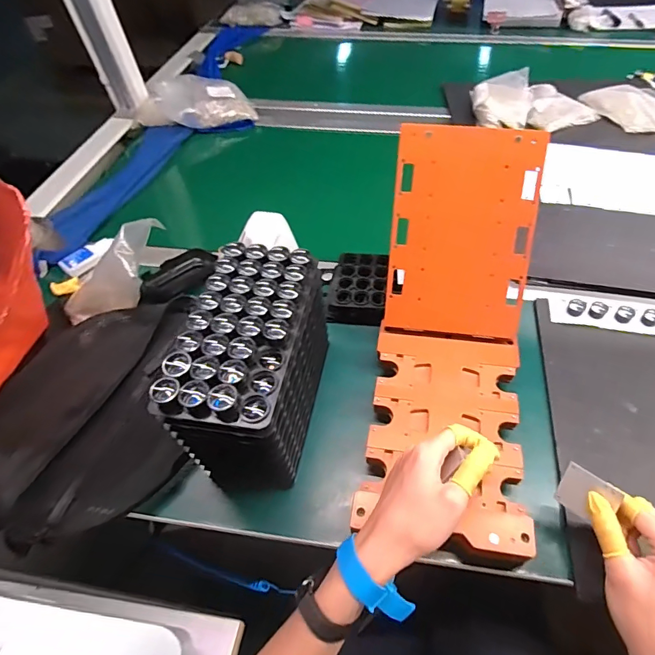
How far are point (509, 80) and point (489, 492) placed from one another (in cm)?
85.2

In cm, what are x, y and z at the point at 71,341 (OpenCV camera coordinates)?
(-30.7, 1.6, 54.1)

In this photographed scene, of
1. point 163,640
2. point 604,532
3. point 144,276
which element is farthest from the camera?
point 144,276

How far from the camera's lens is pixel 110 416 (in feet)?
1.649

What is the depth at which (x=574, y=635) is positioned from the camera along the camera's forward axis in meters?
0.724

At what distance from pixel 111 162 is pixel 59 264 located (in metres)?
0.337

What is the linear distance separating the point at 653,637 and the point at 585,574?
0.071m

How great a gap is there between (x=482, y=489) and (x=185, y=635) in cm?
41.4

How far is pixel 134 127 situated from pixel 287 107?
0.344m

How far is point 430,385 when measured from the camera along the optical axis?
476 mm

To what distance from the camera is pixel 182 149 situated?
95.0 centimetres

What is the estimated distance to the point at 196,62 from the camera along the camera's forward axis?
1173mm

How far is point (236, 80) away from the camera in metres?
1.163

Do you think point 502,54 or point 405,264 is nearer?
point 405,264

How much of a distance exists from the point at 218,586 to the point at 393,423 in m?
0.841

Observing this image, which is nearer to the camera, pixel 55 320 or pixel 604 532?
pixel 604 532

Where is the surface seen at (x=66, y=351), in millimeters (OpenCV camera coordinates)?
(-308, 28, 534)

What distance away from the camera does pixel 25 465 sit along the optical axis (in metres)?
0.461

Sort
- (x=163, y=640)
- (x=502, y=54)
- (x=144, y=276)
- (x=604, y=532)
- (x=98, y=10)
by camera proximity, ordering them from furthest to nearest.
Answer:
(x=502, y=54)
(x=98, y=10)
(x=144, y=276)
(x=163, y=640)
(x=604, y=532)

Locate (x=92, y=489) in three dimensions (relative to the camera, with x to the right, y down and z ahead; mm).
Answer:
(-243, 169, 469)

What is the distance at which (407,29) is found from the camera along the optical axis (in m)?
1.226

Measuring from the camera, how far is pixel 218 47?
3.963ft

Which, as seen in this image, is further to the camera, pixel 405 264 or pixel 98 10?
pixel 98 10
